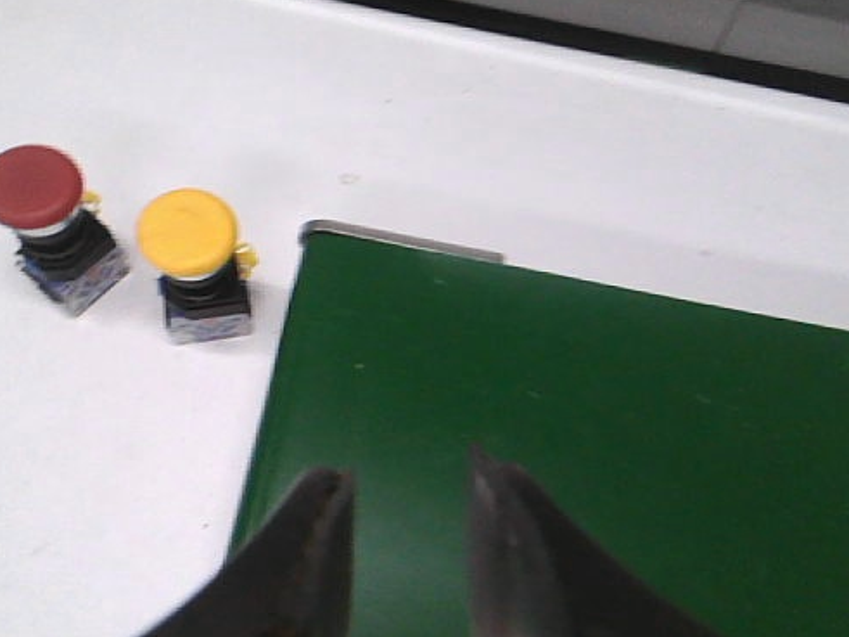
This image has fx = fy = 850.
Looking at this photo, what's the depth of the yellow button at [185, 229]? 32.2cm.
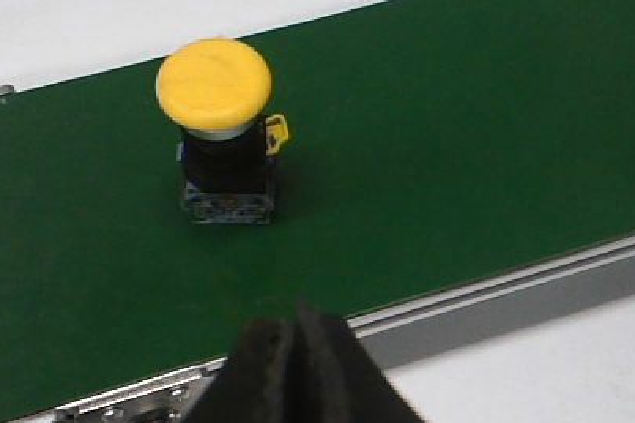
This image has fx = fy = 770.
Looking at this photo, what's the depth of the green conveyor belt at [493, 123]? 33.3cm.
